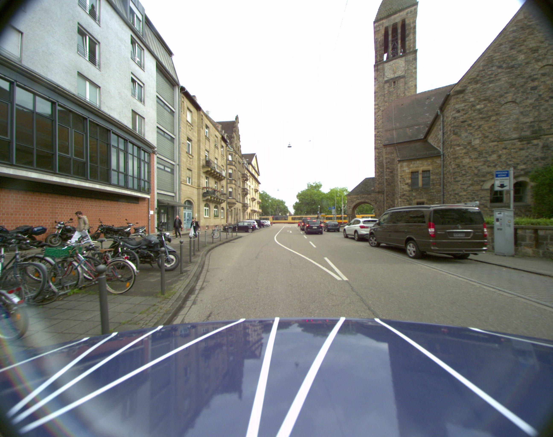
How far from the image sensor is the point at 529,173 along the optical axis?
12.5 meters

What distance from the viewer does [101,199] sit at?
1204 cm

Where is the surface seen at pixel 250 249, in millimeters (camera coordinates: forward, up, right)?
(11581, -1715, -1640)

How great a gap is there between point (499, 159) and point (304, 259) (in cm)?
1579

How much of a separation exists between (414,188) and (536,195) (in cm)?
693

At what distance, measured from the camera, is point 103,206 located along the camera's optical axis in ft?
39.9

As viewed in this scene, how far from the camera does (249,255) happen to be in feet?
31.6

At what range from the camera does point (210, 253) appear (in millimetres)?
10292

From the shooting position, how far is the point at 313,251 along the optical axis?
1007 centimetres

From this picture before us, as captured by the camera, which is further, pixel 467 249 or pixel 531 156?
pixel 531 156

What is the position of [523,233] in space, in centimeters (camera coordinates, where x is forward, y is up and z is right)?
(694, -46, 879)

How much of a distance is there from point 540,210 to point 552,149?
3983 millimetres

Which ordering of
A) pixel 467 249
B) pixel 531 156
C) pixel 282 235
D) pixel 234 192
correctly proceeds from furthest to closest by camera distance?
pixel 234 192 > pixel 282 235 > pixel 531 156 > pixel 467 249

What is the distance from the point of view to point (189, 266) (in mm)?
6729

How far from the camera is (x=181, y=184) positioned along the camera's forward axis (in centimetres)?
2088

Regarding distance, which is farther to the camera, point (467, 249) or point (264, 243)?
point (264, 243)

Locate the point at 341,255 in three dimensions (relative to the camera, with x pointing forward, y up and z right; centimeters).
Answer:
(894, -159, 296)

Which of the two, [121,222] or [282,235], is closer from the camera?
[121,222]

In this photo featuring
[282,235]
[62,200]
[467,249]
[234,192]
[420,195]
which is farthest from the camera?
[234,192]

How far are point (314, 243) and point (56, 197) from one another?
14.5 meters

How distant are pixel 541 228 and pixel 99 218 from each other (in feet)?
68.4

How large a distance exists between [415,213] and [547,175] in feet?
37.1

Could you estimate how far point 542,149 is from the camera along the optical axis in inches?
481
